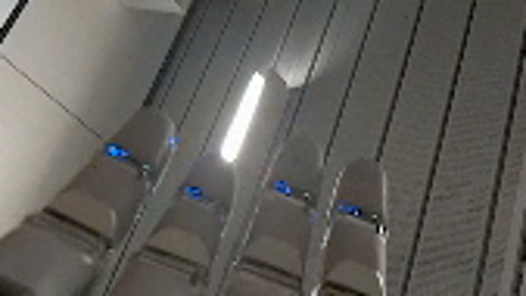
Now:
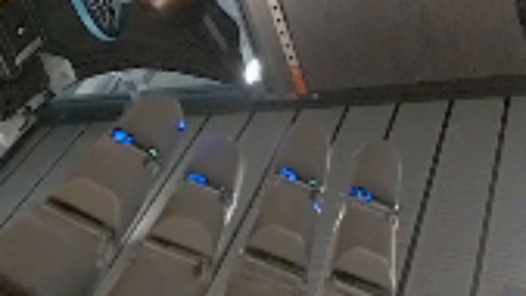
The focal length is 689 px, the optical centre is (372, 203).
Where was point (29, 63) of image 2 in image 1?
out of view
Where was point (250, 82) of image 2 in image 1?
out of view
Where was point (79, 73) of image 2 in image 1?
out of view
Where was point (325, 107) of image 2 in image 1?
out of view
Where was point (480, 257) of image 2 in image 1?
out of view
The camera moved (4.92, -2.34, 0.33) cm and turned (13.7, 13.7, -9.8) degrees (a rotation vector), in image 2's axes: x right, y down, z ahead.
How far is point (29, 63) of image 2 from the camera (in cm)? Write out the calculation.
Same point in image 1: out of view, so can't triangulate
Estimated depth ≈ 221.3 cm
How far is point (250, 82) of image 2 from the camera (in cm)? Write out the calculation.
Same point in image 1: out of view, so can't triangulate
Estimated depth ≈ 237.7 cm
